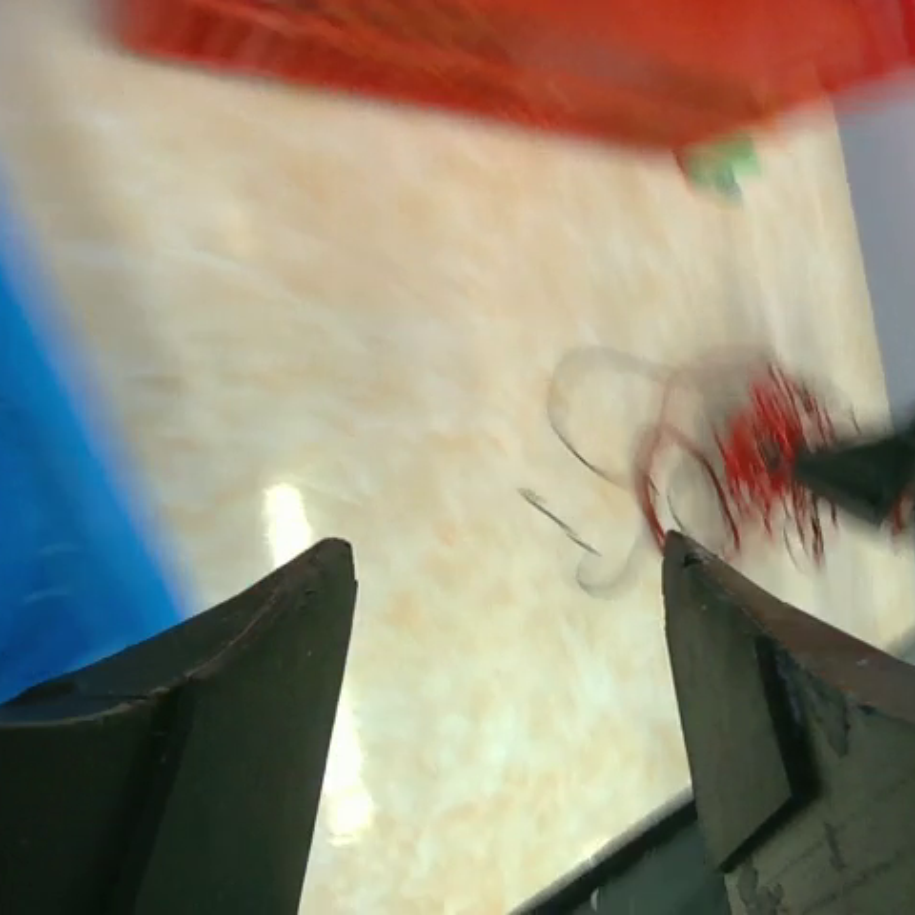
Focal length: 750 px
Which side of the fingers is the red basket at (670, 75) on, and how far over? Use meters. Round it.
right by 0.08
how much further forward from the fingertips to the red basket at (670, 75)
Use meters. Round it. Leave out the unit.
0.31
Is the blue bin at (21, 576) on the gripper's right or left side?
left
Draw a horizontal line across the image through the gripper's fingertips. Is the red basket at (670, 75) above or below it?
above
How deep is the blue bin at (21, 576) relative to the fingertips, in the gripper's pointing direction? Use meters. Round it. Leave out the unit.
0.06
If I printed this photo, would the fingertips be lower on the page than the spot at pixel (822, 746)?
no
